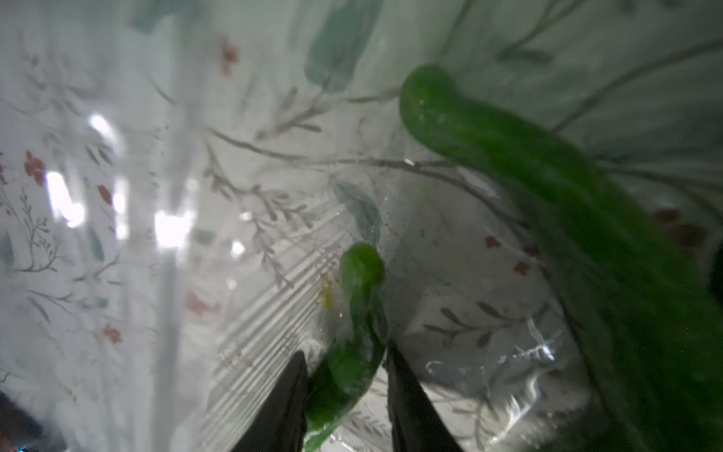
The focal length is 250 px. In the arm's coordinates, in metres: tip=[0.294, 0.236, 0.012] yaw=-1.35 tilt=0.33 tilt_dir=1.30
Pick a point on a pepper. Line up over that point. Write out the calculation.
Pepper: at (340, 382)
Where the gripper would land: (351, 366)
Gap right in the picture ≈ -0.002 m
Gap up in the picture ≈ 0.001 m
Picture right, in the arm's axes = (cos(yaw), sin(yaw)) = (cos(-1.35), sin(-1.35)) = (0.219, -0.976)
Picture up, in the arm's axes = (-sin(yaw), cos(yaw)) = (0.976, 0.219)
Move = gap right × picture right + gap up × picture up = -0.002 × (0.219, -0.976) + 0.001 × (0.976, 0.219) = (0.001, 0.002) m
Target = tip + move = (0.294, 0.236) + (0.001, 0.002) = (0.295, 0.238) m
Length of the move = √(0.001² + 0.002²) = 0.002 m
Lined up before the move (within 0.02 m)? 0.002 < 0.02, so yes
